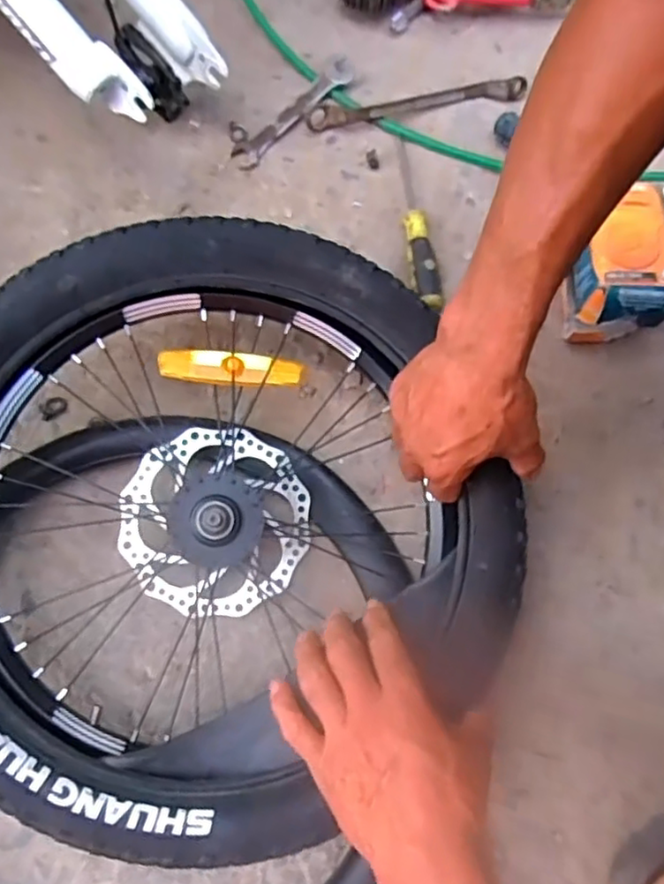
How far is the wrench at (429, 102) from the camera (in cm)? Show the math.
Edges: (306, 120), (527, 84)
Physical size across the line of sight ~ 22.9 cm
Size in pixels = sqrt((527 - 306)**2 + (120 - 84)**2) = 224 px
Focal length ~ 640 px
Depth = focal length * physical size / size in pixels = 640 * 22.9 / 224 = 65.4 cm
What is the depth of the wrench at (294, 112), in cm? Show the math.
Edges: (230, 157), (344, 56)
Physical size across the line of sight ~ 15.6 cm
Size in pixels = sqrt((344 - 230)**2 + (157 - 56)**2) = 152 px
Depth = focal length * physical size / size in pixels = 640 * 15.6 / 152 = 65.7 cm
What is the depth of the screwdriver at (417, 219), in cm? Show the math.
Edges: (398, 138), (432, 308)
Physical size across the line of sight ~ 16.6 cm
Size in pixels = sqrt((432 - 398)**2 + (308 - 138)**2) = 173 px
Depth = focal length * physical size / size in pixels = 640 * 16.6 / 173 = 61.4 cm
